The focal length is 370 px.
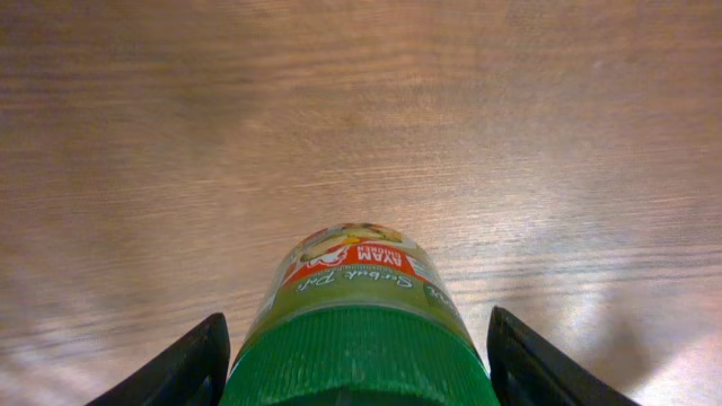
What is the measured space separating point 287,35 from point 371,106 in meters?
0.066

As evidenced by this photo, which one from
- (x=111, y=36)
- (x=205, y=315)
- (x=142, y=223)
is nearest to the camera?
(x=111, y=36)

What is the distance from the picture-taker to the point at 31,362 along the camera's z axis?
0.253 m

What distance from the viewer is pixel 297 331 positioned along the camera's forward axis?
0.073 m

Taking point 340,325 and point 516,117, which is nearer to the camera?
point 340,325

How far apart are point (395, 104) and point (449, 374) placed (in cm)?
19.4

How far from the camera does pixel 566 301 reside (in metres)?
0.286

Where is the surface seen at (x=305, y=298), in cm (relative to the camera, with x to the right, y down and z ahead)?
(-1.3, 2.1, 8.1)

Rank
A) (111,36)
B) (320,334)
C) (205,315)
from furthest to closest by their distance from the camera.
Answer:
(205,315)
(111,36)
(320,334)

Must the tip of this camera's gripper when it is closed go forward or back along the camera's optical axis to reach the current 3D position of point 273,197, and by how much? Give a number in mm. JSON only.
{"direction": "forward", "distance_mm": 147}

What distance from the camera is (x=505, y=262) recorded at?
0.893ft

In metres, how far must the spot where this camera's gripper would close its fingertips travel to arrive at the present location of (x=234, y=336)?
0.203

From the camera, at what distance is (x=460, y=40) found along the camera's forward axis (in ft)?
0.755

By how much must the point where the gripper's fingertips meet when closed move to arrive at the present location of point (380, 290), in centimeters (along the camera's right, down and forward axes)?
(0.5, -1.5, -1.4)

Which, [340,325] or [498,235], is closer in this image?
[340,325]

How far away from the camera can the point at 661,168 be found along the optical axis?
0.875ft

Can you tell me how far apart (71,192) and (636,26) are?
381 mm

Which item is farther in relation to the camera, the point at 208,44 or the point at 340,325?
the point at 208,44

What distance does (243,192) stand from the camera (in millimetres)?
239

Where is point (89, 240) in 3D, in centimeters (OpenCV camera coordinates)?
(-17.8, 2.4, 23.7)

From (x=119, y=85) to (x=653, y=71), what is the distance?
347mm

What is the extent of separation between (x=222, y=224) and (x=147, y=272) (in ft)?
0.203

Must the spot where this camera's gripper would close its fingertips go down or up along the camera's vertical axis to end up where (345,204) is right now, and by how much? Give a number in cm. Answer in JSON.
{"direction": "up", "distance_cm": 3.4}

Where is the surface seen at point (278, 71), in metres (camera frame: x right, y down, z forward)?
(-0.052, -0.081, 0.224)

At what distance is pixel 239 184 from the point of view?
0.238m

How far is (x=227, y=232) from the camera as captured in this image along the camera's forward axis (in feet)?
0.804

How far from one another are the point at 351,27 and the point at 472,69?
0.081 m
